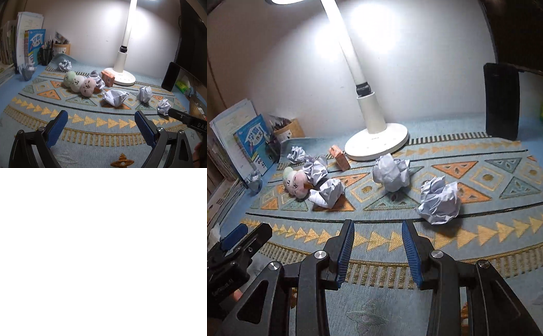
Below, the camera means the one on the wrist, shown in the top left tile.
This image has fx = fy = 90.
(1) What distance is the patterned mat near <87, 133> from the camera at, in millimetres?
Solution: Around 145 mm.
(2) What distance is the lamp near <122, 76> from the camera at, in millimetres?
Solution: Around 380 mm.
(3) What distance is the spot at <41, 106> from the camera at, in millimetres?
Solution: Around 168 mm.
